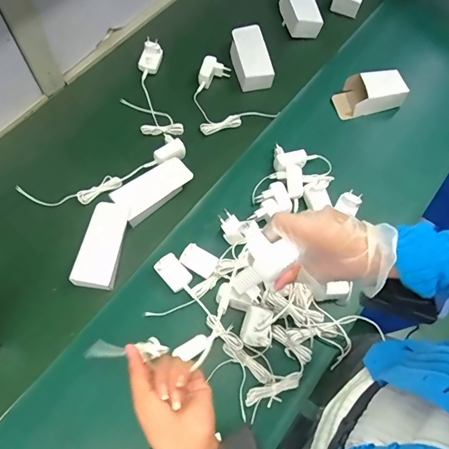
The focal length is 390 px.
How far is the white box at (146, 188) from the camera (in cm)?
70.9
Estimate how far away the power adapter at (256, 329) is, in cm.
60.4
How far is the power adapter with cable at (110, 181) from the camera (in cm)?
72.7
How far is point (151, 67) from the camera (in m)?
0.789
